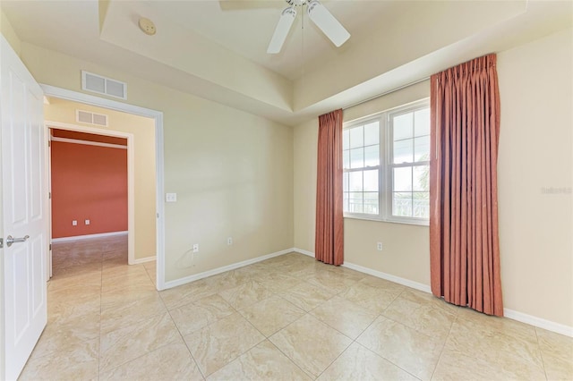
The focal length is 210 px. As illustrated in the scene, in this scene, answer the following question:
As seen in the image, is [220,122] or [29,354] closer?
[29,354]

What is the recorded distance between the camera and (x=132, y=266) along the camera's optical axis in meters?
3.48

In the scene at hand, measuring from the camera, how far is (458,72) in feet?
7.31

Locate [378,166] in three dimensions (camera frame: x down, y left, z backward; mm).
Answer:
(-346, -1340, -3055)

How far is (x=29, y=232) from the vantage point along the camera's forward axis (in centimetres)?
162

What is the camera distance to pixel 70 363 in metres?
1.50

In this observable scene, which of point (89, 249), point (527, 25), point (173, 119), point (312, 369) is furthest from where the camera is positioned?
point (89, 249)

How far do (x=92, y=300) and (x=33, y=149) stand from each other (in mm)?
1739

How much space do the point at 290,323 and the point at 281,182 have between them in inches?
102

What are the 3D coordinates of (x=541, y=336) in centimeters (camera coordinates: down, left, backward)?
(122, -213, -175)

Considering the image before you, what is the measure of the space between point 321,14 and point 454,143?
1.86 metres

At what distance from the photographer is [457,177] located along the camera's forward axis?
2.21 m

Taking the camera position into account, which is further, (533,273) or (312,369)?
(533,273)

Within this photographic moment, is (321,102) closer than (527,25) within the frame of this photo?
No

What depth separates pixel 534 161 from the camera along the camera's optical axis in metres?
1.90

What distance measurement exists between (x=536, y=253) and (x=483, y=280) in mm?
486

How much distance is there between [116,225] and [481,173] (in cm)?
807

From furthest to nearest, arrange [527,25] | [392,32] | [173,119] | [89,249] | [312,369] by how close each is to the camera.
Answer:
[89,249] > [173,119] > [392,32] > [527,25] > [312,369]

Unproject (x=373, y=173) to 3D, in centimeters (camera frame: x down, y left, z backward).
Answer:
(-26, -130, -312)

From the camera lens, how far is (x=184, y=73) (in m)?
2.41

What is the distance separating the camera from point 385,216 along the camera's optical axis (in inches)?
117

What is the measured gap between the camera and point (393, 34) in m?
2.27

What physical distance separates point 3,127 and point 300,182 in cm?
354
